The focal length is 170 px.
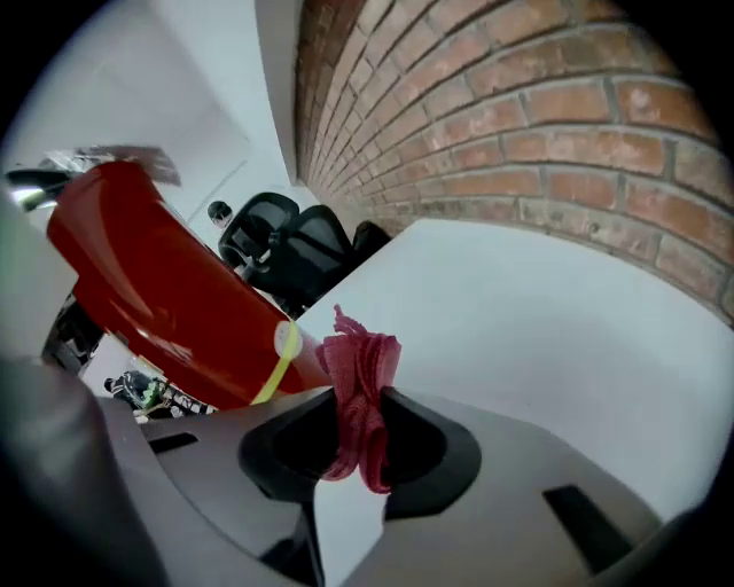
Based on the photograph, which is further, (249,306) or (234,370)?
(249,306)

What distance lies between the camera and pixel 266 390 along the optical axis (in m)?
0.127

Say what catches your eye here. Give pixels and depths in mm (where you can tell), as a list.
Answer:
- brick wall [493,104]
- red cylinder [156,292]
- cloth [359,384]: 96 mm

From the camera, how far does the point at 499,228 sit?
0.986ft

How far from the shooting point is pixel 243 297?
0.443 ft

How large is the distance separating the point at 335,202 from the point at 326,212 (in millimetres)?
1046

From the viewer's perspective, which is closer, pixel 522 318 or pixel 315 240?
pixel 522 318

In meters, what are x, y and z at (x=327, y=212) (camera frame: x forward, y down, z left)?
(0.552, -0.317, 0.121)

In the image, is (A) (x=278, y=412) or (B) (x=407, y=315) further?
(B) (x=407, y=315)

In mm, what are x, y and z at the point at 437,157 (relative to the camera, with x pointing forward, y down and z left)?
(310, -337, -172)

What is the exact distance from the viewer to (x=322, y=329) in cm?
44.4

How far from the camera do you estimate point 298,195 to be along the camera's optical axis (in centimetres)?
203.2

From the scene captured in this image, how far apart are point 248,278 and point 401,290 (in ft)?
2.169

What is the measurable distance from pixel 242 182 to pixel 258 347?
277.9 centimetres

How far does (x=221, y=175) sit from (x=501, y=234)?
298.3cm

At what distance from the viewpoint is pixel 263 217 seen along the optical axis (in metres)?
0.511

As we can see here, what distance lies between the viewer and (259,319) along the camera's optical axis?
0.139m

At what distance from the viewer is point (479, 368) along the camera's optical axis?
176 millimetres
